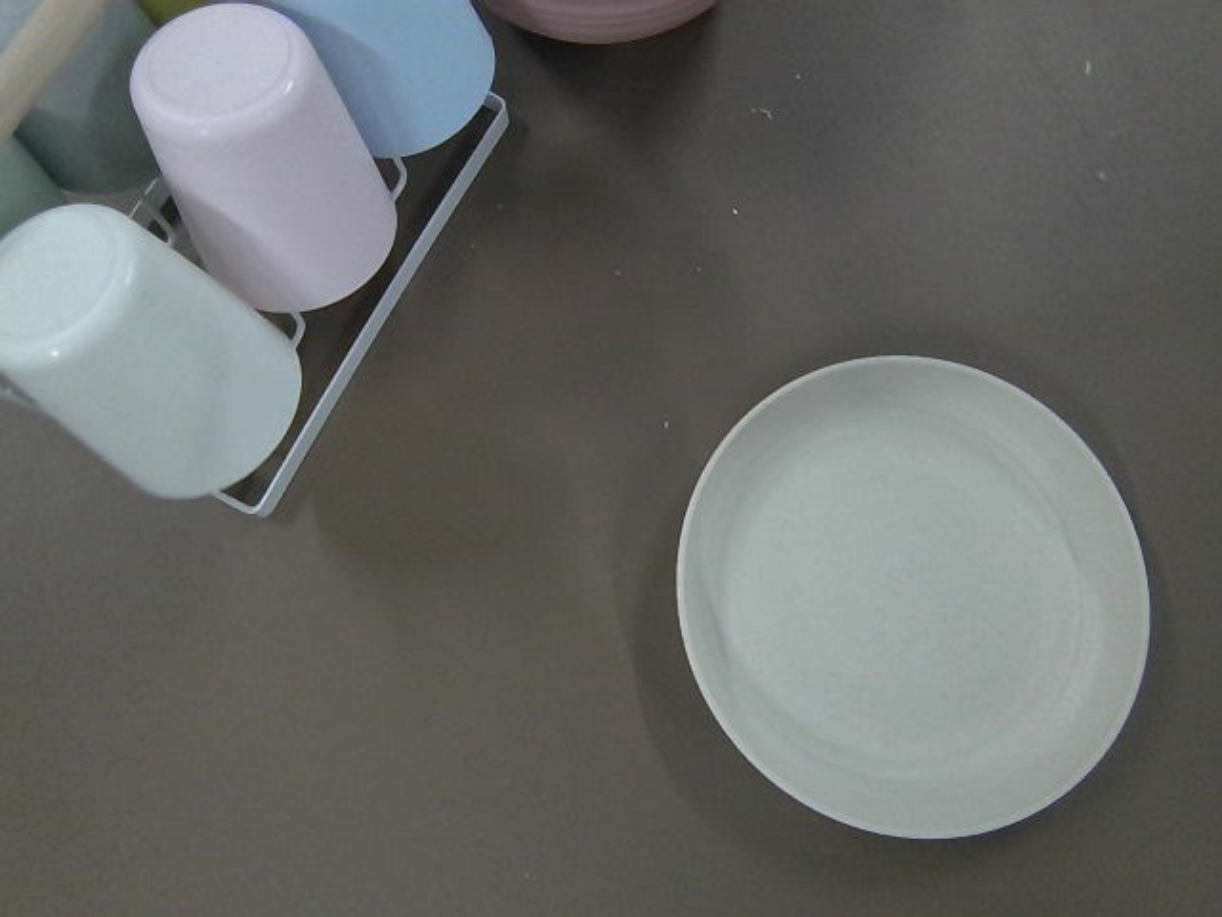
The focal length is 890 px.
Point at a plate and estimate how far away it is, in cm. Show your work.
Location: (913, 593)
Opposite edges: (913, 358), (913, 837)
Size in the image = 837 − 358 = 479 px
Physical size ≈ 20.1 cm
Distance from the camera = focal length × physical size / size in the image = 890 × 20.1 / 479 = 37.3 cm
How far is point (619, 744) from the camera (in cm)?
38.4
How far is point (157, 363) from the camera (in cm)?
27.2
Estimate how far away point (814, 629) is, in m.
0.391
